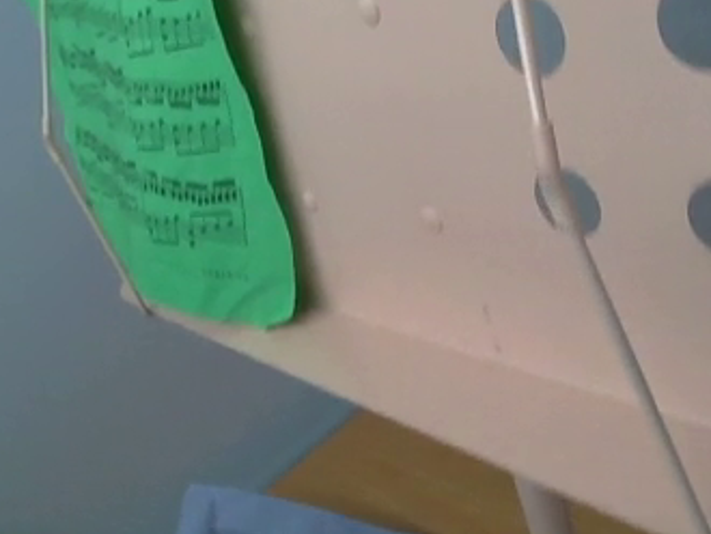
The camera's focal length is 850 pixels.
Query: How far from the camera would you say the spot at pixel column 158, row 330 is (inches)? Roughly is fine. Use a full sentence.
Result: The spot at pixel column 158, row 330 has a depth from the camera of 37 inches.
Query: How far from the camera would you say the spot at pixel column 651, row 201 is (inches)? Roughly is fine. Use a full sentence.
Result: The spot at pixel column 651, row 201 has a depth from the camera of 8 inches.
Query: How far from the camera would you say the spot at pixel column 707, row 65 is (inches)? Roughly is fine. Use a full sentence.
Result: The spot at pixel column 707, row 65 has a depth from the camera of 7 inches.
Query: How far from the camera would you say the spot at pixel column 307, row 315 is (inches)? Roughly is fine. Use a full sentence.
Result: The spot at pixel column 307, row 315 has a depth from the camera of 13 inches.
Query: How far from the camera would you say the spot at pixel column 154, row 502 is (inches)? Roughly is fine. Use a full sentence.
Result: The spot at pixel column 154, row 502 has a depth from the camera of 38 inches.
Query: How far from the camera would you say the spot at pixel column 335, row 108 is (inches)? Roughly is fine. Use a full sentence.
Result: The spot at pixel column 335, row 108 has a depth from the camera of 11 inches.
